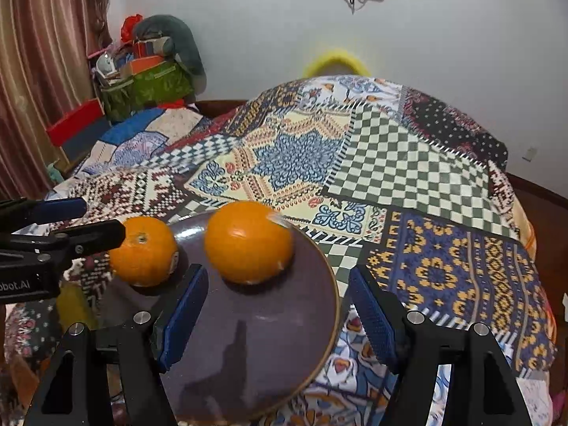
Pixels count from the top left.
<question>Give the 3D distance separating the plate @ (260, 341) and the orange @ (247, 238).
Options: 16mm | 74mm | 7mm | 34mm</question>
<answer>74mm</answer>
<question>Quick one: depth of the plate @ (260, 341)?
Options: 151mm | 291mm</question>
<answer>151mm</answer>
<question>What's the minimum gripper opening that fits around the orange @ (247, 238)?
Options: 66mm | 17mm | 33mm</question>
<answer>66mm</answer>
